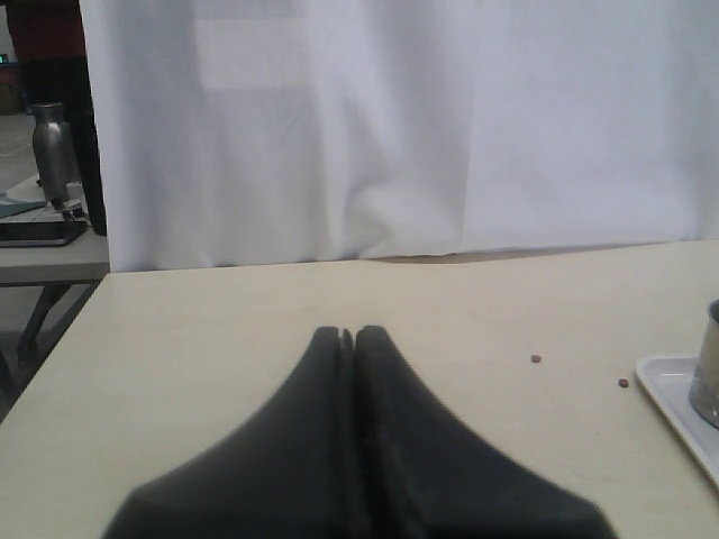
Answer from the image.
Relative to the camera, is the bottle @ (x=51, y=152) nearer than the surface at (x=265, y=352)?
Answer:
no
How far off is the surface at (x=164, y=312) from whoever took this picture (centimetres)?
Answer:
Its depth is about 58.7 cm.
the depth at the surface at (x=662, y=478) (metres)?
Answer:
The depth is 0.368 m.
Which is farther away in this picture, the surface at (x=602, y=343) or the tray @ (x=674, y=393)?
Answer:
That would be the surface at (x=602, y=343).
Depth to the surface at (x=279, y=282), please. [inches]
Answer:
It's roughly 25.4 in from the lens.
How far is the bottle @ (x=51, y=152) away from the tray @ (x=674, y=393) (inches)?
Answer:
About 38.6 in, straight-line.
